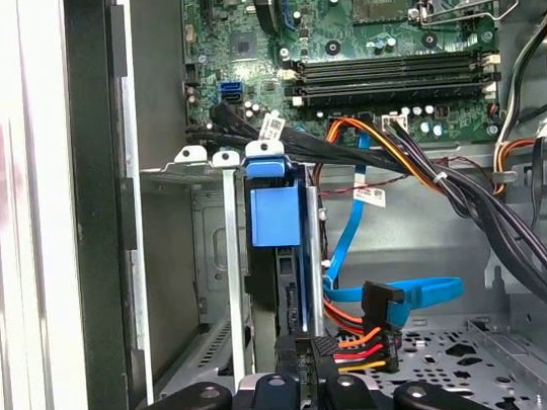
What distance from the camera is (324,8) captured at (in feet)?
1.036

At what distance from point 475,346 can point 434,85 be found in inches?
7.63

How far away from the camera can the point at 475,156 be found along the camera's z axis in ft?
1.025

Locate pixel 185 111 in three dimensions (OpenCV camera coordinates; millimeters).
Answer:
(-69, -74, 319)

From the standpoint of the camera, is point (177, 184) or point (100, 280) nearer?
point (100, 280)

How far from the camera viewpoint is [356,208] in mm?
266

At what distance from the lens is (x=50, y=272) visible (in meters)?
0.363

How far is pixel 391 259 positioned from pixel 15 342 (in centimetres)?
34.5

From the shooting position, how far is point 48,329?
365mm

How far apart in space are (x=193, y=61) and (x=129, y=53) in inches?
6.18

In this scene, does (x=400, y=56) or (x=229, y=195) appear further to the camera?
(x=400, y=56)

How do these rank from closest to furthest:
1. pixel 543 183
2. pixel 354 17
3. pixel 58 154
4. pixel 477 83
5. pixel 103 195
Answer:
pixel 103 195, pixel 543 183, pixel 477 83, pixel 354 17, pixel 58 154

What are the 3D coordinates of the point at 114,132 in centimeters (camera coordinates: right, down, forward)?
(-6.8, -3.1, 17.3)

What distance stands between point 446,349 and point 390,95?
0.189 meters

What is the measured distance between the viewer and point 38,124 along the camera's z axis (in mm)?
361

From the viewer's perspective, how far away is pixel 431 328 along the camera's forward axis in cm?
32.5

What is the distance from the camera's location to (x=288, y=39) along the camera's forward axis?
31.9 centimetres

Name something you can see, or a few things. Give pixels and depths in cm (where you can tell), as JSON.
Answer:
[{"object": "drive cage", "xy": [209, 161], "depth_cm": 18.4}, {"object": "disk", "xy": [271, 207], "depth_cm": 18.1}, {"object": "blue data cable", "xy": [402, 294]}]
